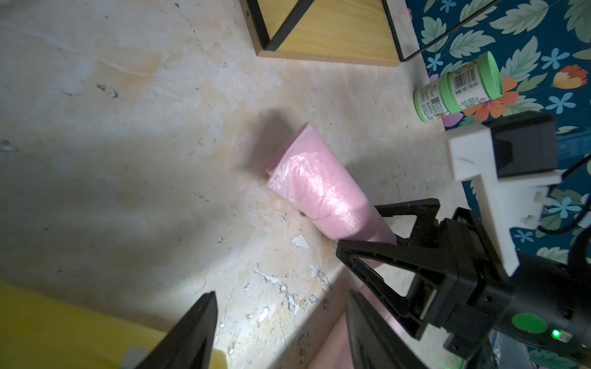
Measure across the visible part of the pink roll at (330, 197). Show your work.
Physical span ~ 4.7 cm
Endpoints: (307, 216), (354, 180)
Span in the image = sqrt((354 - 307)**2 + (216 - 180)**2) = 59 px
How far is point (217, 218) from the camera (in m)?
0.155
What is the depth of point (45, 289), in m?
0.103
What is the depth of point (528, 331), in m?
0.123
